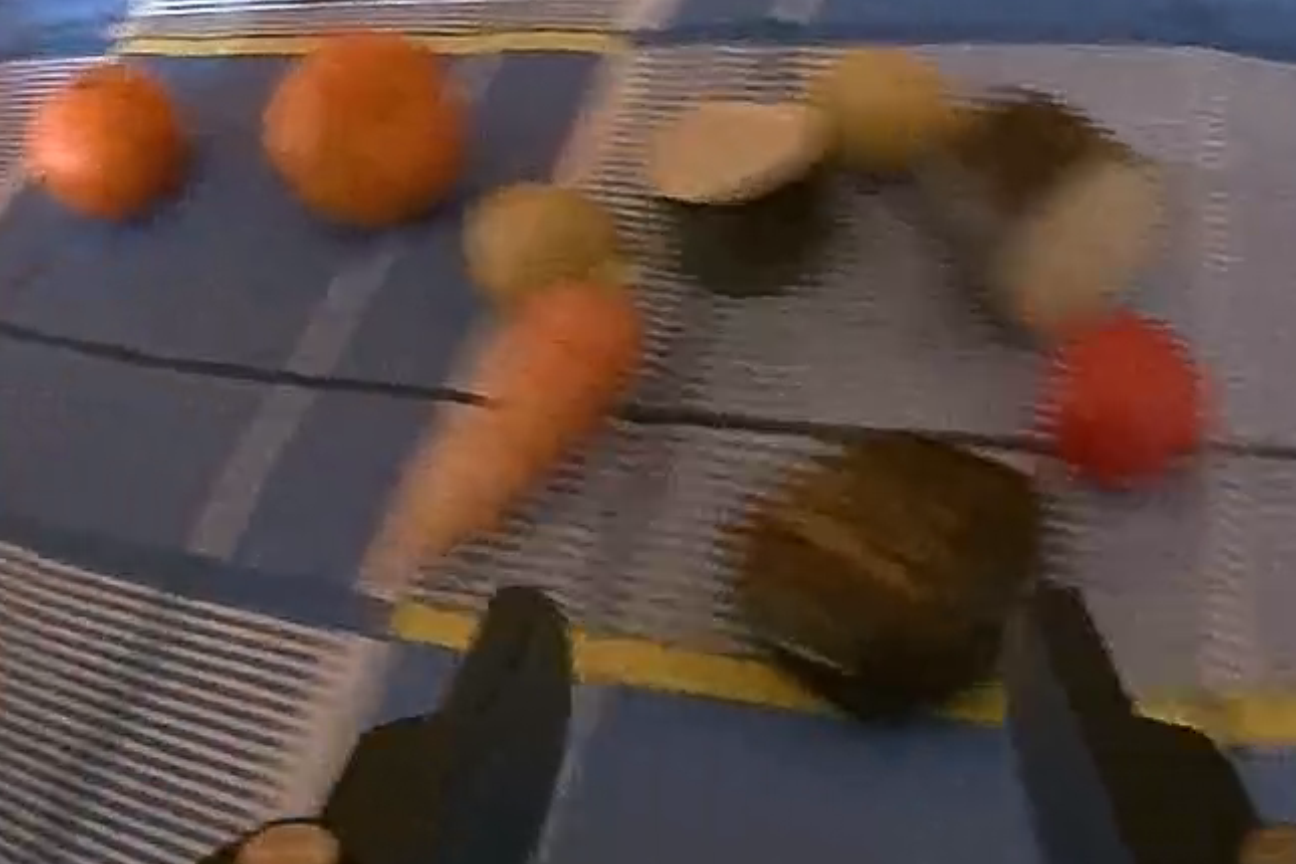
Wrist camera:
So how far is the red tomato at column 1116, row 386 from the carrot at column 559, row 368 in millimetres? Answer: Roughly 91 millimeters
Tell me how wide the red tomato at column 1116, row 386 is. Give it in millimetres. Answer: Roughly 24 millimeters
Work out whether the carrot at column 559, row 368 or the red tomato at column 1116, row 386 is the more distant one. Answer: The carrot
